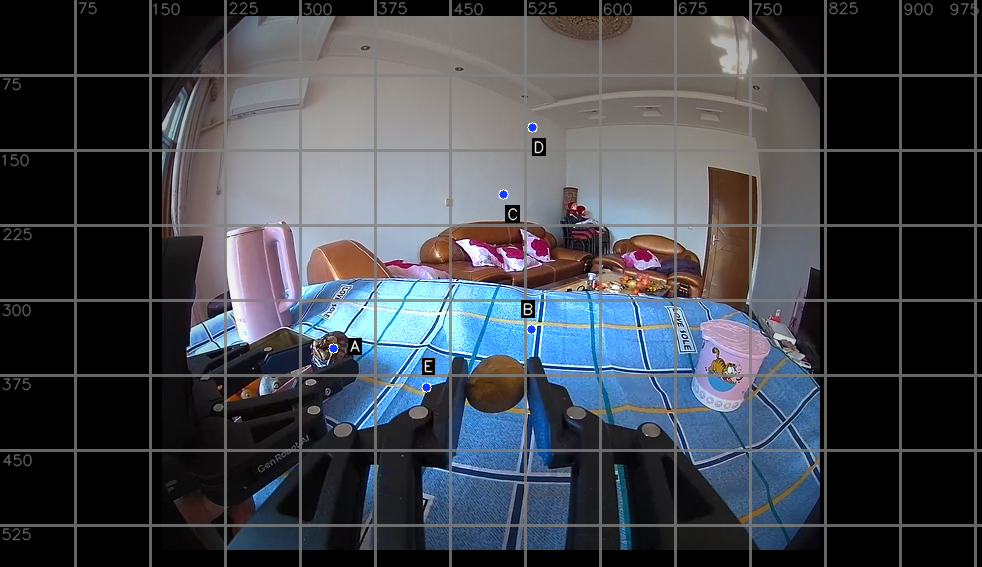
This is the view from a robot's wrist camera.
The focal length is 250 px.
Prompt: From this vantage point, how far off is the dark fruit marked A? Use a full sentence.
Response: The dark fruit marked A is at a depth of 0.15 m.

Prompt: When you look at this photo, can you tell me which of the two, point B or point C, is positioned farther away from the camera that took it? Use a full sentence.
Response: Of point B and point C, the one with the larger depth is point C.

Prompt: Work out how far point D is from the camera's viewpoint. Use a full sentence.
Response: The distance between the lens and point D is 3.34 m.

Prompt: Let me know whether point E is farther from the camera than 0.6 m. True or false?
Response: false

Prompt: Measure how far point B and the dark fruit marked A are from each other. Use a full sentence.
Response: The 3D distance between point B and the dark fruit marked A comes to 0.27 m.

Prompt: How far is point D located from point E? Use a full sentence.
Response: In the real scene, point D and point E are separated by 4.26 m, point to point.

